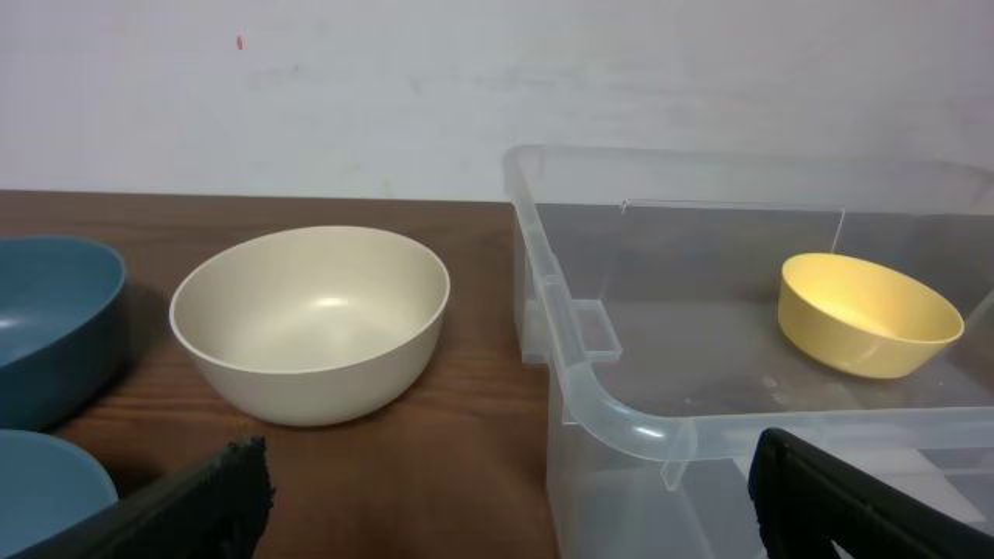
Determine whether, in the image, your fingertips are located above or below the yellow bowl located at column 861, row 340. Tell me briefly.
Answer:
The fingertips appear below the yellow bowl located at column 861, row 340 in the image.
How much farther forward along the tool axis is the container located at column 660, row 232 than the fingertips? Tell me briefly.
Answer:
29.7 centimeters in the pointing direction.
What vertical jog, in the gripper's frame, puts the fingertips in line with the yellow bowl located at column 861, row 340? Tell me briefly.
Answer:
Move 10.8 centimeters down.
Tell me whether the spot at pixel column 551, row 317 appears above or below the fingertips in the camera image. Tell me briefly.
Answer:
The spot at pixel column 551, row 317 appears above the fingertips in the camera image.
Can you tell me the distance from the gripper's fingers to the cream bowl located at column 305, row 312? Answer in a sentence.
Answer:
The fingertips are 31.3 centimeters from the cream bowl located at column 305, row 312.
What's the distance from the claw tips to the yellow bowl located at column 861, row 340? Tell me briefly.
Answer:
It's 33.4 centimeters.
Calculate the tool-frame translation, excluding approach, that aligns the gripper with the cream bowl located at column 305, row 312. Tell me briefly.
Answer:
Go 14.4 centimeters left and 11.3 centimeters down.
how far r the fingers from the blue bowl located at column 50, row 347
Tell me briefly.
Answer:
approx 27.6 centimeters
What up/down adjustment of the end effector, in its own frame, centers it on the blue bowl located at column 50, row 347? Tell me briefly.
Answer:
Move the gripper 6.9 centimeters down.
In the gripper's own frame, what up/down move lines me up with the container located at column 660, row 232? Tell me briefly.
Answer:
You'd move 6.6 centimeters down.
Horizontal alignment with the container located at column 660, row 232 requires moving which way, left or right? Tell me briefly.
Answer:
Right, I think.
